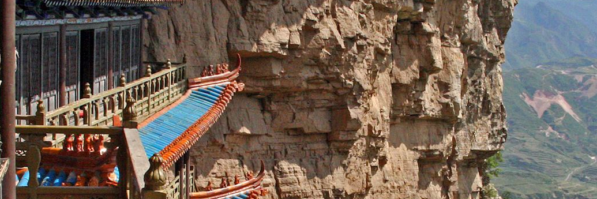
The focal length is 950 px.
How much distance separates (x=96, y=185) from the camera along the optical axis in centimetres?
716

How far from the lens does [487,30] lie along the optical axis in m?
32.1

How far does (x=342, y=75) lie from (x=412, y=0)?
4.36 metres

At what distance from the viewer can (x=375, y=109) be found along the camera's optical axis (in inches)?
906

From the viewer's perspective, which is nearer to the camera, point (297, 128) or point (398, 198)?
point (297, 128)

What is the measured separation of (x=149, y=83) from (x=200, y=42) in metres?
7.60

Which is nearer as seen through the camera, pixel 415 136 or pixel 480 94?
pixel 415 136

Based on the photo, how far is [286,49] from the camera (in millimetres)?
20177

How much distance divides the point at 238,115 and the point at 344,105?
2.79 m

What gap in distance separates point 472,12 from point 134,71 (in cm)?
1542

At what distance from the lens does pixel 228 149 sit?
64.9ft

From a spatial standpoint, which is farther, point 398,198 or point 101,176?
point 398,198

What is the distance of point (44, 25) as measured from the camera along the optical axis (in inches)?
411

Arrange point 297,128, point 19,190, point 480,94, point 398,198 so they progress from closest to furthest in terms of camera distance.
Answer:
1. point 19,190
2. point 297,128
3. point 398,198
4. point 480,94

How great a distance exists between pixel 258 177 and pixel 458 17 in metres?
16.6

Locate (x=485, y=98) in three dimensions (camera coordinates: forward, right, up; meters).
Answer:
(32.39, 6.47, 0.02)

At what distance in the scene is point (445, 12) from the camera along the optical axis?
1090 inches

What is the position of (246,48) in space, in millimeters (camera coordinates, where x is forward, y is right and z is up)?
(19359, -1052, 1046)

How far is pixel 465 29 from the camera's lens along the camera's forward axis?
93.6 ft

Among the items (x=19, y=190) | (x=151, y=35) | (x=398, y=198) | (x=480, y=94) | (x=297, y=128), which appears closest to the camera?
(x=19, y=190)

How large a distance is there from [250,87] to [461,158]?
437 inches

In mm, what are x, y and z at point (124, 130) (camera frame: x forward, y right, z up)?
(6722, -1220, -214)

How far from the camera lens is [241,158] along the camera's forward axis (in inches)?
792
